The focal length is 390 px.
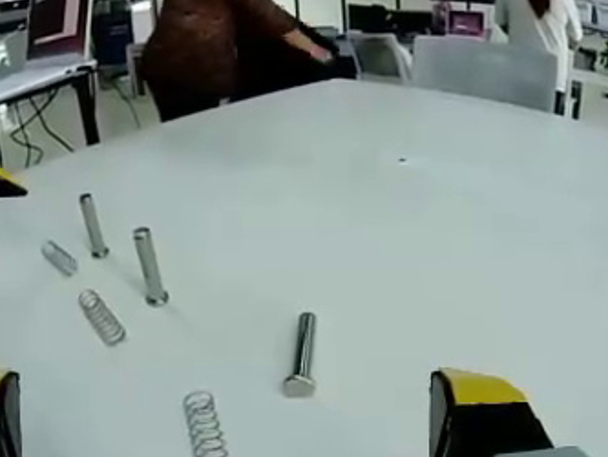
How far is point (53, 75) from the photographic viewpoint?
547mm

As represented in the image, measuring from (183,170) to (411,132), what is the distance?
1.398ft

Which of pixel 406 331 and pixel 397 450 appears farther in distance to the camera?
pixel 406 331

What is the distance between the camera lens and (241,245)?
14.02 inches

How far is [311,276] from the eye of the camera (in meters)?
0.31

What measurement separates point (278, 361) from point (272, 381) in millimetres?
17

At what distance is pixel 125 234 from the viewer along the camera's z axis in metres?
0.37

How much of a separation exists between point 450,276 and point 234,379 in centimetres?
19.3

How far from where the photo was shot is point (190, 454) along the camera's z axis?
0.16 metres

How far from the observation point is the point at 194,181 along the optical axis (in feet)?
1.67

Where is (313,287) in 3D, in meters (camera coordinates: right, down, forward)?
(0.008, 0.045, 0.296)

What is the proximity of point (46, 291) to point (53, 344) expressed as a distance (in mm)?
79

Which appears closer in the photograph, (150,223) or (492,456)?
(492,456)

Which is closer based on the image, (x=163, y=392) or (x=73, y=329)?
(x=163, y=392)

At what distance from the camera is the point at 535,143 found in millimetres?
715

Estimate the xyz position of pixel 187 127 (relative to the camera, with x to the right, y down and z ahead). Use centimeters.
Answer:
(-24.5, -22.0, 78.6)

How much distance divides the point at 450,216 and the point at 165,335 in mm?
319

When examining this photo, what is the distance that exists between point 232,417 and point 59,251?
0.824 ft

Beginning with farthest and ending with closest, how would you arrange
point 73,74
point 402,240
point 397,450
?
point 73,74, point 402,240, point 397,450

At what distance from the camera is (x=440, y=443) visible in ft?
0.28

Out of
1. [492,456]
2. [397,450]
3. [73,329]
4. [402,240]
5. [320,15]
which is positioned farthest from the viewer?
[320,15]

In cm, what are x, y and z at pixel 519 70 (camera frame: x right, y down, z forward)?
(65.8, -43.8, 94.2)

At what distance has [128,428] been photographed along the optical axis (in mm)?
170
